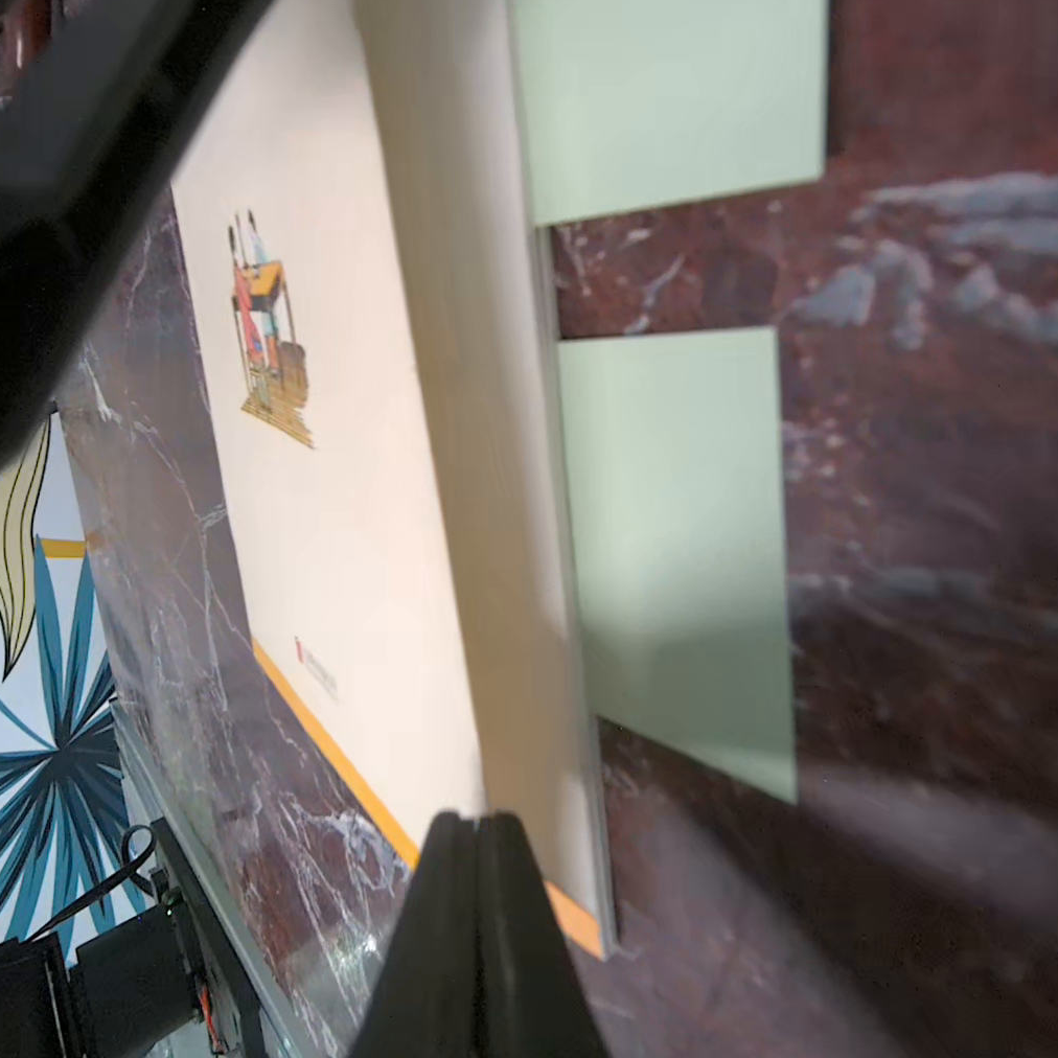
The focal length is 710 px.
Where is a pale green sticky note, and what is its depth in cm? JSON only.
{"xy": [672, 400], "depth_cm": 8.5}
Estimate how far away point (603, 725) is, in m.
0.11
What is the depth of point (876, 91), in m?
0.06
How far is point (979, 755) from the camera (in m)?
0.07
